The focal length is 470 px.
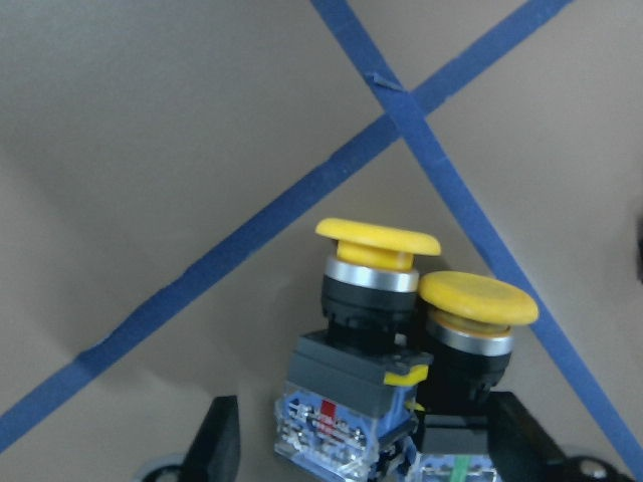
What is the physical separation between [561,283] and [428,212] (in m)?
0.064

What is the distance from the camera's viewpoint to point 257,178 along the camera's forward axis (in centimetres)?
16.1

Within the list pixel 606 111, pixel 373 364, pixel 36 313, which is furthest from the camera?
pixel 606 111

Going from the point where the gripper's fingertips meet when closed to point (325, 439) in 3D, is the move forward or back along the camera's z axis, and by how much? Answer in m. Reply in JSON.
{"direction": "back", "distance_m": 0.019}

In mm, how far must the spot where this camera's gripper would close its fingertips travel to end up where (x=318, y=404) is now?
24

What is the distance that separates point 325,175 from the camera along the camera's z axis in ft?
0.541

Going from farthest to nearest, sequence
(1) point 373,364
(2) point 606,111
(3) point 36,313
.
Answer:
1. (2) point 606,111
2. (3) point 36,313
3. (1) point 373,364

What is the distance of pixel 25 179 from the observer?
5.91 inches

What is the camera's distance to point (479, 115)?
0.171 metres

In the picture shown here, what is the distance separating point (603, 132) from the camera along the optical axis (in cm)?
17.9

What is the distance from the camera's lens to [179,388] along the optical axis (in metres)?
0.168

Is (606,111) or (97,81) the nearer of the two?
(97,81)

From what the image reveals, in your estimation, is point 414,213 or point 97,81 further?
point 414,213

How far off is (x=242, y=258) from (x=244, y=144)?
0.040m

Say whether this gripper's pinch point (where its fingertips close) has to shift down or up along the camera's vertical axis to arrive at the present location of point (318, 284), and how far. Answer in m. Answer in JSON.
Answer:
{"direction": "up", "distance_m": 0.042}

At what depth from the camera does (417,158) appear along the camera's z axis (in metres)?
0.169

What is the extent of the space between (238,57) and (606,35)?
5.37 inches

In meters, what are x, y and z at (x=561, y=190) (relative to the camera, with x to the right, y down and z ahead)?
(0.092, -0.020, 0.180)

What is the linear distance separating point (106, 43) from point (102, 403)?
0.400ft

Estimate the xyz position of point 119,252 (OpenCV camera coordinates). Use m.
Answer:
(-0.070, 0.003, 0.158)

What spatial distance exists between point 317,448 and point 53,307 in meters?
0.100

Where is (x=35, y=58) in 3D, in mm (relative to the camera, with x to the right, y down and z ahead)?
(-90, -58, 145)

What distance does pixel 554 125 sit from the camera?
0.176m

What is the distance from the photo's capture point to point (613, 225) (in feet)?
0.609

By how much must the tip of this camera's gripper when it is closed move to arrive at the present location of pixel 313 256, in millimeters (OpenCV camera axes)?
(-16, -52, 9)

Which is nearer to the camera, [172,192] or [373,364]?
[373,364]
